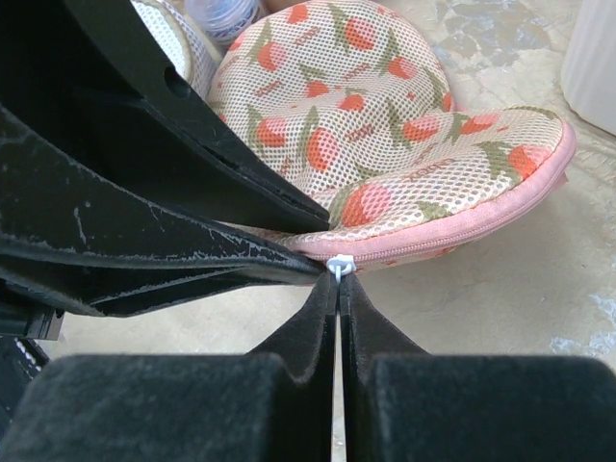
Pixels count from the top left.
Pixel (551, 267) is it farther from camera than pixel (317, 74)? Write 1 for yes and 0 for no.
0
Pixel (539, 266) is it farther from camera than pixel (77, 216)? Write 1 for yes and 0 for no.
1
Pixel (56, 49) is it farther from camera than pixel (283, 111)? Write 1 for yes and 0 for no.
0
Find the depth of pixel (496, 282). Report lengths in mm.
about 261 mm
Judging from the image, how far is pixel (539, 266) from pixel (283, 111) (mm)?
about 198 mm
Next, the distance between pixel (77, 216) and pixel (56, 49). Report lengths in mm.
about 36 mm
Could you work out the distance between pixel (551, 267) and pixel (496, 282) (mm)?
about 35 mm
